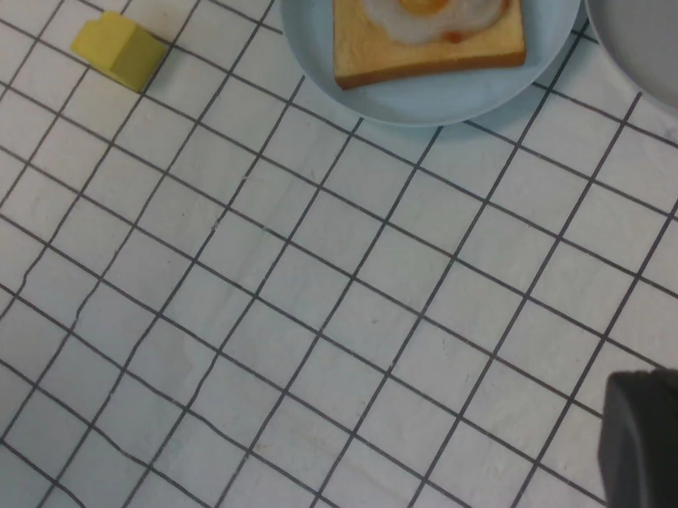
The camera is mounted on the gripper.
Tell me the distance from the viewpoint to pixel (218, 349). Around 15.9 inches.
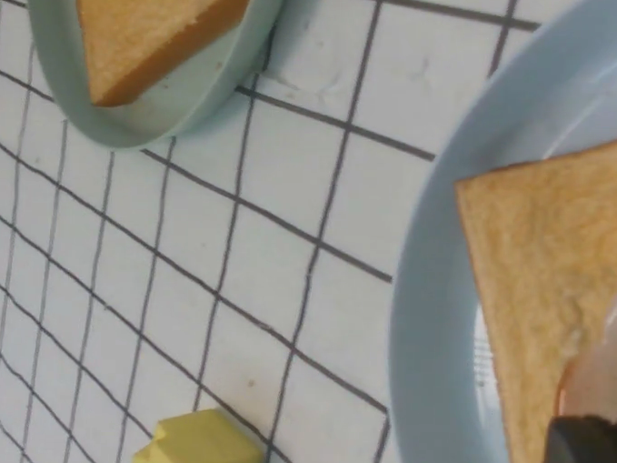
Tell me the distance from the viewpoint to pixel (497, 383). Around 8.1 inches.
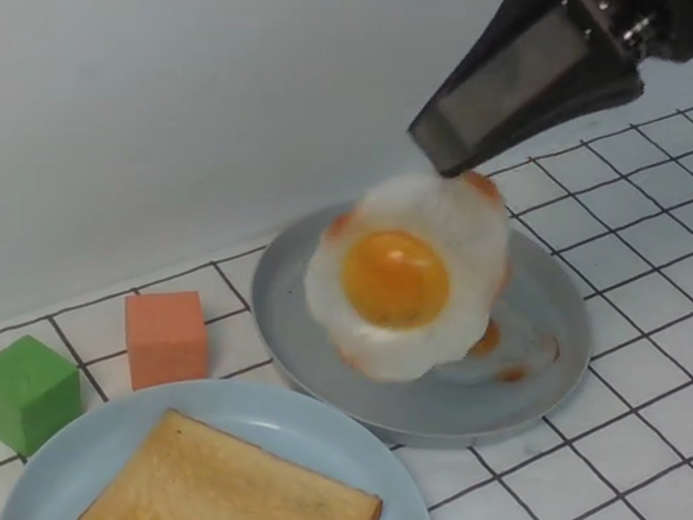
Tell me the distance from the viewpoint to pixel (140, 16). Around 21.7 inches.
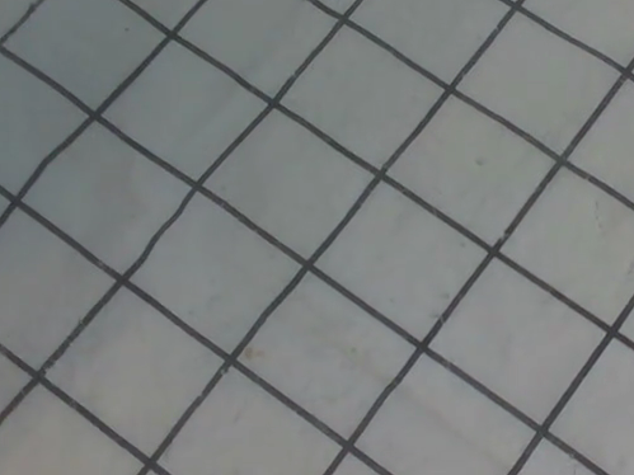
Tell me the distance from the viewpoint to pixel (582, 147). Around 15.3 inches.
